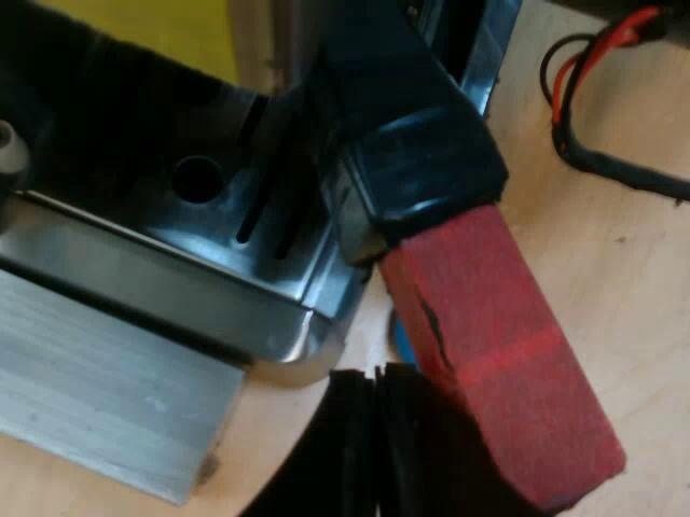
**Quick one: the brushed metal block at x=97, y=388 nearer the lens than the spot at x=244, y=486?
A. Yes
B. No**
A.

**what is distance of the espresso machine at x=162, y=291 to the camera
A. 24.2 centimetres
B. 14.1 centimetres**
A.

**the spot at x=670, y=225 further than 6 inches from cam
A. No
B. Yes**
B.

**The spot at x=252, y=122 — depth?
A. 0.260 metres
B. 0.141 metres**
A.

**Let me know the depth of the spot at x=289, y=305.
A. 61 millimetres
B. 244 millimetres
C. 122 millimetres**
B.

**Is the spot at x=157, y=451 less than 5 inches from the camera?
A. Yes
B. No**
B.

